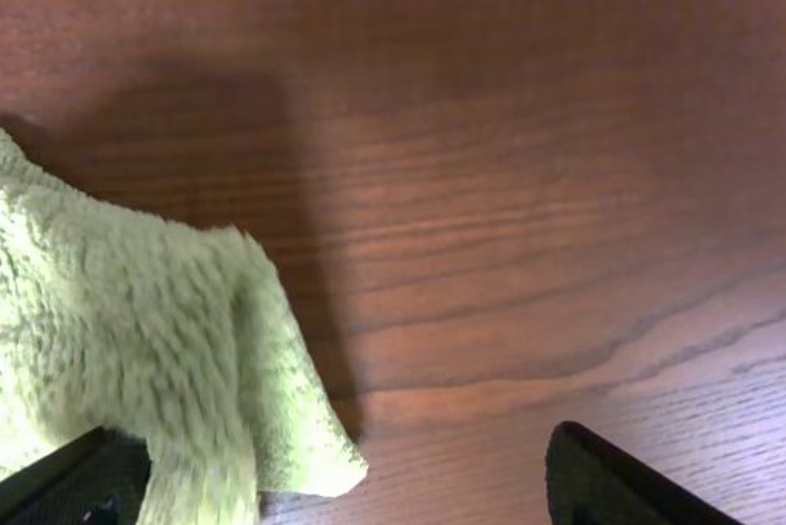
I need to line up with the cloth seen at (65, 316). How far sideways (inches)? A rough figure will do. Left 3 inches
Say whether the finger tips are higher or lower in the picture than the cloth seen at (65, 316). Lower
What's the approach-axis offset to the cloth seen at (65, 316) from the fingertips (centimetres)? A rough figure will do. 4 centimetres
